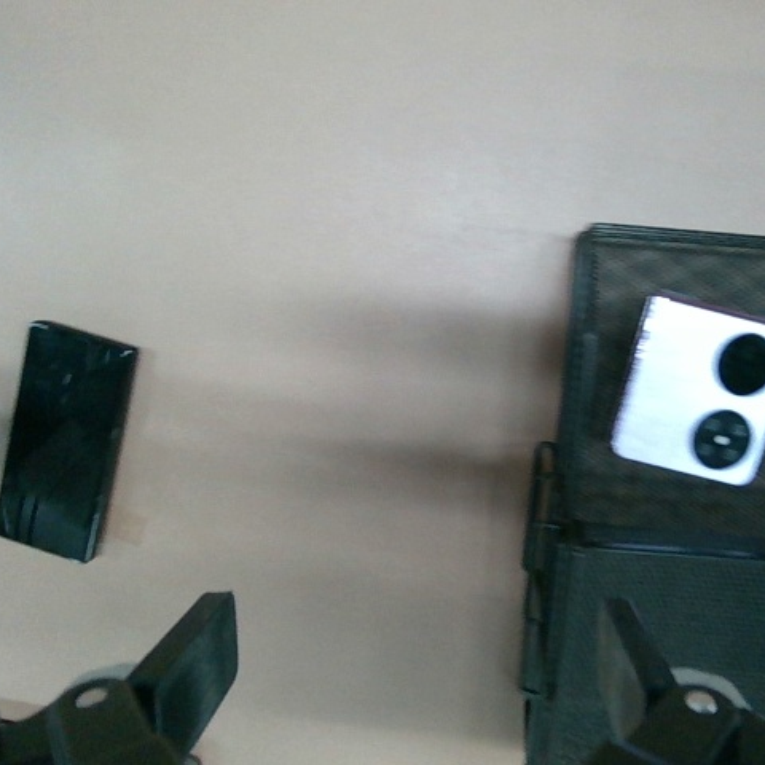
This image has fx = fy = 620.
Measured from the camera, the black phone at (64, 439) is 41.2 cm away.
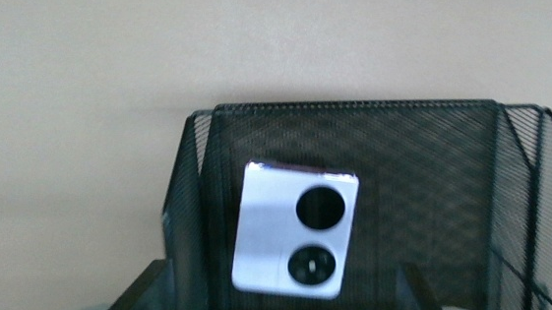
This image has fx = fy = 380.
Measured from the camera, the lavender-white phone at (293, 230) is 24.6 cm away.
